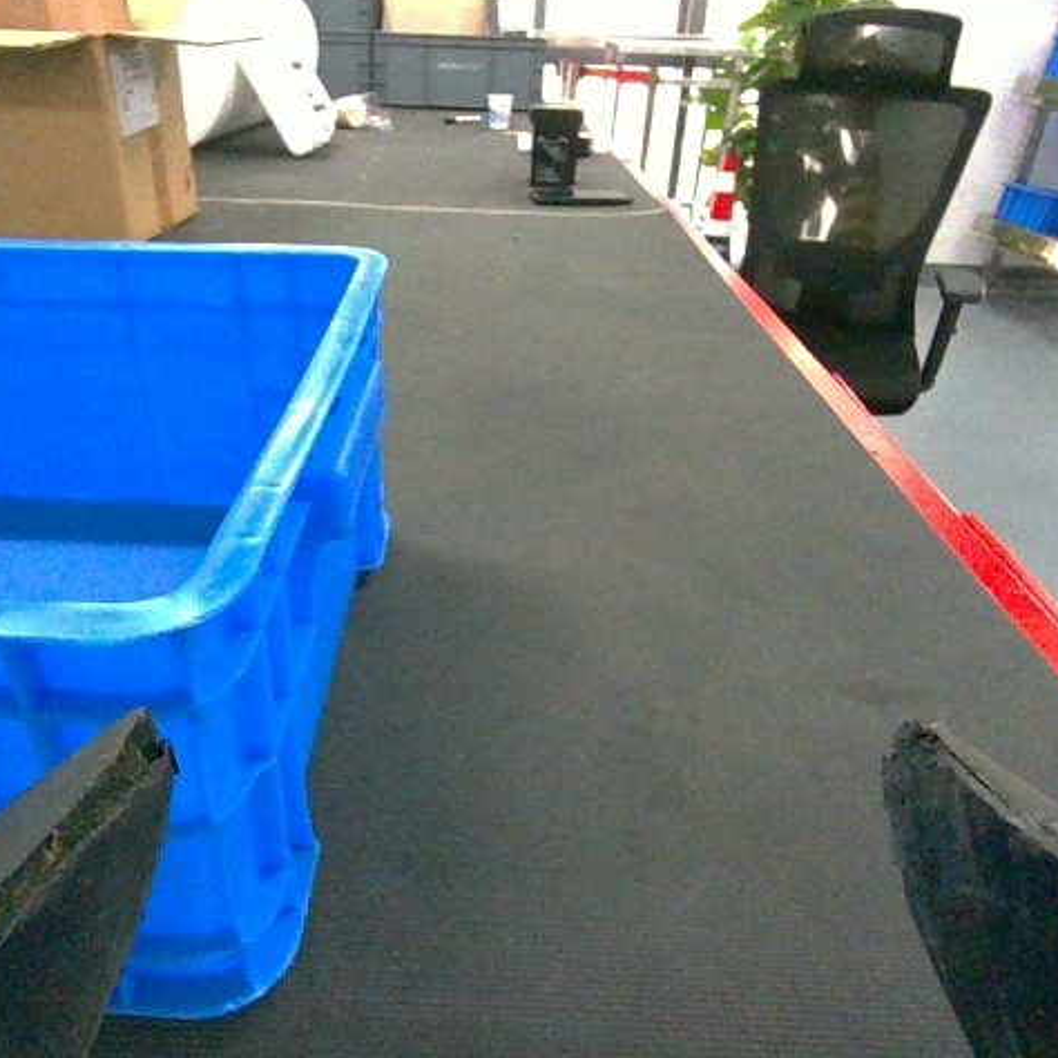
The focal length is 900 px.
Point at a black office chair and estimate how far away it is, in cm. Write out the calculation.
Position in the image: (864, 177)
Opposite edges: (747, 186), (943, 218)
Size in the image = sqrt((943 - 747)^2 + (218 - 186)^2) = 199 px
Actual size ≈ 42.8 cm
Distance from the camera = focal length * actual size / size in the image = 900 * 42.8 / 199 = 193.6 cm
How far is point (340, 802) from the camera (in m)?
0.37
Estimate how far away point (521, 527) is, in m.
0.57
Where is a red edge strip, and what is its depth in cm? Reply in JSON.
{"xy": [996, 588], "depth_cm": 52.5}
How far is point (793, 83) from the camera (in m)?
1.98
